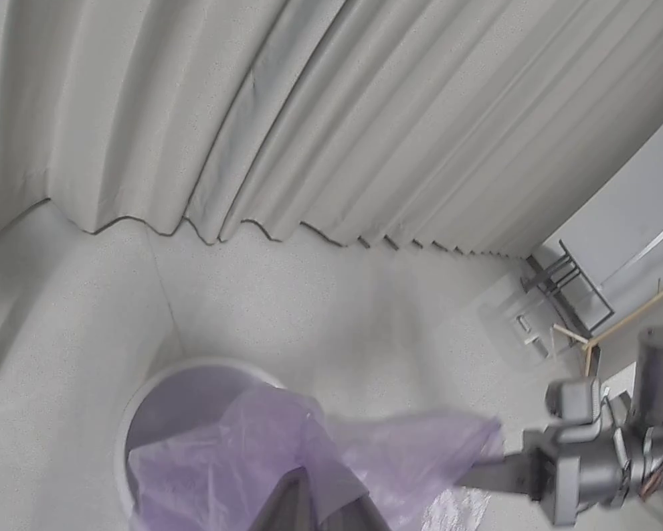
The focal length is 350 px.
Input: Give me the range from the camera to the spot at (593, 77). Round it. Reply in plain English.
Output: The picture puts the spot at (593, 77) at a depth of 4 ft.
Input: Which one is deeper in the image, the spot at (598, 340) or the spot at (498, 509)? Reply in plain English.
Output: For the spot at (498, 509) versus the spot at (598, 340), the deeper object is the spot at (598, 340).
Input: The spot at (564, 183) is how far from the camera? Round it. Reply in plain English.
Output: From the look of it, the spot at (564, 183) is 7 ft from the camera.
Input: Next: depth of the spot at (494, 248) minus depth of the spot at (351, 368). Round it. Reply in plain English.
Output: The depth of the spot at (494, 248) minus the depth of the spot at (351, 368) comes out to 5 ft.
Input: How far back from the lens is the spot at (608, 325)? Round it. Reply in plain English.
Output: Looking through the camera, the spot at (608, 325) is about 8 ft away.
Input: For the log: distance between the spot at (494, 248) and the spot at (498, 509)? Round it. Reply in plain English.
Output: The Euclidean distance from the spot at (494, 248) to the spot at (498, 509) measures 6 ft.
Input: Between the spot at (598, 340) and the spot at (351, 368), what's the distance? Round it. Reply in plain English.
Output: distance from the spot at (598, 340) to the spot at (351, 368) is roughly 8 ft
